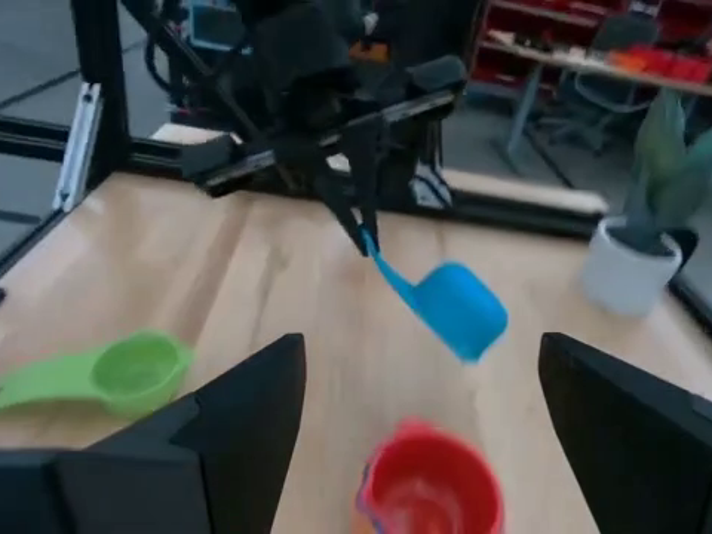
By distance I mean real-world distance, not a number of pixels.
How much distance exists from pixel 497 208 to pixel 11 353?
0.562m

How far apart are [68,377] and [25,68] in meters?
3.629

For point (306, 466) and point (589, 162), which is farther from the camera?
point (589, 162)

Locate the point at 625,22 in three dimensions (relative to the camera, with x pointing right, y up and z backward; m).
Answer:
(1.734, 1.572, -3.001)

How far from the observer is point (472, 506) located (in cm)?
28.0

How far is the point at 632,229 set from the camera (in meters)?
0.518

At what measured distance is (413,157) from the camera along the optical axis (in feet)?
2.002

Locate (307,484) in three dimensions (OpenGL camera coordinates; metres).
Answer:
(-0.031, -0.143, -0.314)

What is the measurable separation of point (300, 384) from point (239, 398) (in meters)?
0.026

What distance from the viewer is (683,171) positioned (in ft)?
1.458

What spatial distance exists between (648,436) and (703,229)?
340.5 centimetres

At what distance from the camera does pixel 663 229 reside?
0.496 meters

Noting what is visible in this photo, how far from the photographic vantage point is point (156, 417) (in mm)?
68

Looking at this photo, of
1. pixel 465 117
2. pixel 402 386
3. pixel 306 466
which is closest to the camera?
pixel 306 466

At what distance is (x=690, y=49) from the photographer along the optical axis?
313.0 centimetres

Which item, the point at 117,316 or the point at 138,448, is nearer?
the point at 138,448

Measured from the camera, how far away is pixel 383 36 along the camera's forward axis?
0.533 meters

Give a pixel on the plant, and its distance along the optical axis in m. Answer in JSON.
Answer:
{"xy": [654, 223], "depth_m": 0.492}
